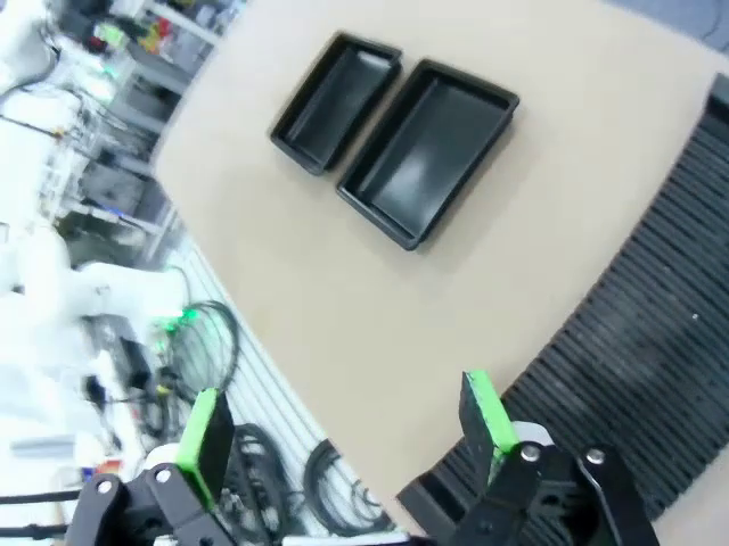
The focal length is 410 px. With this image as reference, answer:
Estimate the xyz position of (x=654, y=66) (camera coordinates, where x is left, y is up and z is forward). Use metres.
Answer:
(-0.287, 0.214, 0.296)

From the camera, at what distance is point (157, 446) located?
919 millimetres

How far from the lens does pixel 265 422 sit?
2.400ft

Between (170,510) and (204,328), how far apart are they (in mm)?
847

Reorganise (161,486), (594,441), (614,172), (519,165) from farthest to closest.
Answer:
(519,165) → (614,172) → (594,441) → (161,486)

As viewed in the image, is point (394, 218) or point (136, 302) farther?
point (136, 302)

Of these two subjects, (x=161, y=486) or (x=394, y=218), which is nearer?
(x=161, y=486)

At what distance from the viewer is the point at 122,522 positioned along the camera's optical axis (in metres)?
0.079

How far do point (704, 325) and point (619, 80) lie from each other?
247 mm

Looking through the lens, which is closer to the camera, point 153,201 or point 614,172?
point 614,172

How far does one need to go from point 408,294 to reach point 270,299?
0.689 ft

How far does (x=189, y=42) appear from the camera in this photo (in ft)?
9.852

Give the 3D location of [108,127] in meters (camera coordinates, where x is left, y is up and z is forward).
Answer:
(1.585, 0.956, 2.083)

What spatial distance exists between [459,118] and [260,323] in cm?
36.6

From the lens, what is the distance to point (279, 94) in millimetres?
615

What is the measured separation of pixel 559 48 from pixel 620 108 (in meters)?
0.101

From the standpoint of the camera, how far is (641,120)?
30.3cm

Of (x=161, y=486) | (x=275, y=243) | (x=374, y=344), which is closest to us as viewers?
(x=161, y=486)

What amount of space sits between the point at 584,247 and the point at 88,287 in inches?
33.49

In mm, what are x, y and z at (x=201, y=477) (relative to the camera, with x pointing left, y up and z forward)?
(44, -52, 96)

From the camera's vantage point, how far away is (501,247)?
1.226 feet

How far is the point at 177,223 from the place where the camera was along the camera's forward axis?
8.245ft

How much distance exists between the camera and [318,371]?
479mm
